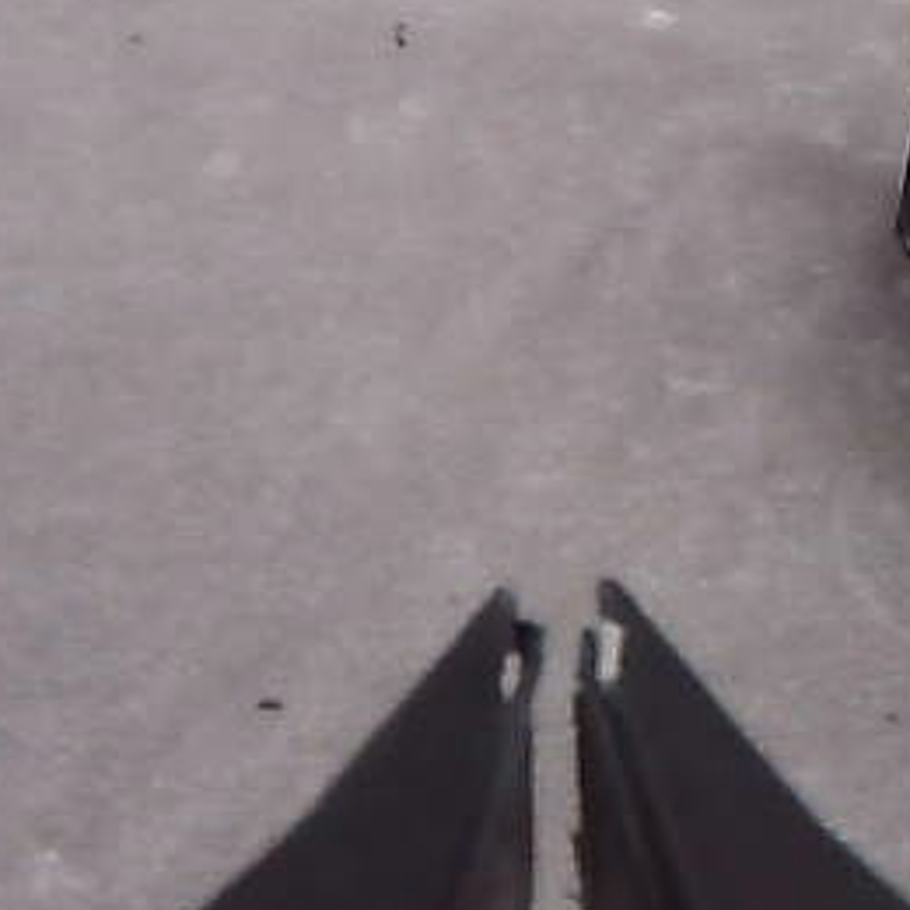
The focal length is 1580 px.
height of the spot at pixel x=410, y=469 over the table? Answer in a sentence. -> Its height is 0.0 in.
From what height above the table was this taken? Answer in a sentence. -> The camera is at 8.0 in.
